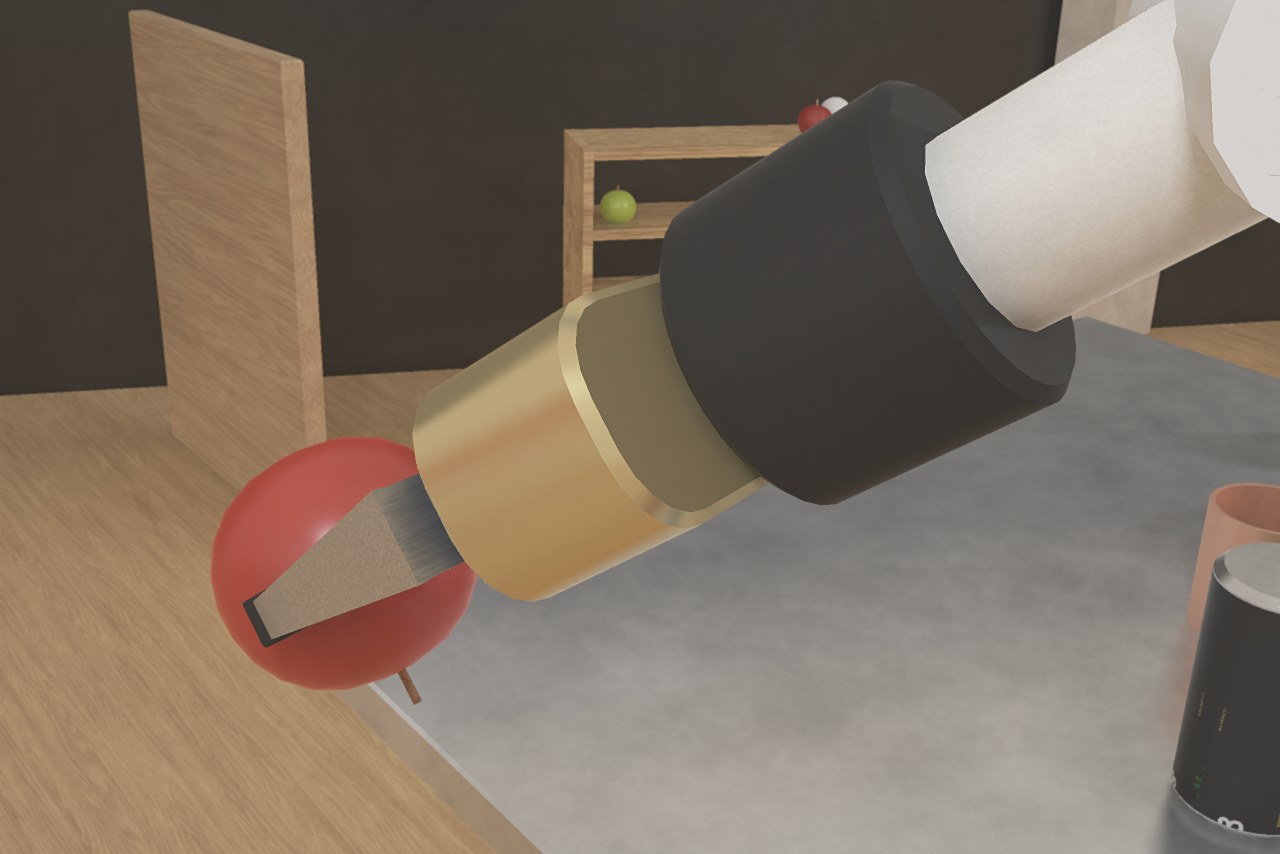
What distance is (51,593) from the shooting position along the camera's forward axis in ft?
7.961

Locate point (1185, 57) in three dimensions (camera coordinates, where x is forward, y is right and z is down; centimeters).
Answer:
(24.6, 9.1, -6.2)

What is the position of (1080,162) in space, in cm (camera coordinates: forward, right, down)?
(26.2, 7.9, -4.7)

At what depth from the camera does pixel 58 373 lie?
3226mm

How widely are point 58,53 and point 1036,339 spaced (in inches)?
120.37

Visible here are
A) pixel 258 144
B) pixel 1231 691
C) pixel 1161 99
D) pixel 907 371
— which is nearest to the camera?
pixel 1161 99

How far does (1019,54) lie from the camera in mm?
3472

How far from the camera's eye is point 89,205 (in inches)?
122.27

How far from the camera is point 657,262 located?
345.8cm

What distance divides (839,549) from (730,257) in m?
0.655

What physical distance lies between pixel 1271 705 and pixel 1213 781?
5.1 cm

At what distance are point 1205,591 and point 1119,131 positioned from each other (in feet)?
2.095

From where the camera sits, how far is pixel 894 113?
28.3 centimetres

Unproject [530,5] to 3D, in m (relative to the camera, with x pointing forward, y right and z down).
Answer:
(3.162, -0.236, -0.907)

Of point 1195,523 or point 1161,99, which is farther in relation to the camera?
point 1195,523

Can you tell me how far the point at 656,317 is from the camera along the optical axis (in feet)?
0.986

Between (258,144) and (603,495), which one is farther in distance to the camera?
(258,144)

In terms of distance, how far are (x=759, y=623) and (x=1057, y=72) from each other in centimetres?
59.5

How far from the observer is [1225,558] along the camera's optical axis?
663 mm

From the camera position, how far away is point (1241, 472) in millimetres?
1054

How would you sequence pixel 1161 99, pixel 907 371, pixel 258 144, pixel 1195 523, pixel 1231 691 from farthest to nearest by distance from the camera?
1. pixel 258 144
2. pixel 1195 523
3. pixel 1231 691
4. pixel 907 371
5. pixel 1161 99

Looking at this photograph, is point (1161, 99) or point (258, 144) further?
point (258, 144)

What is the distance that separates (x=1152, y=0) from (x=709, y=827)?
0.479 meters
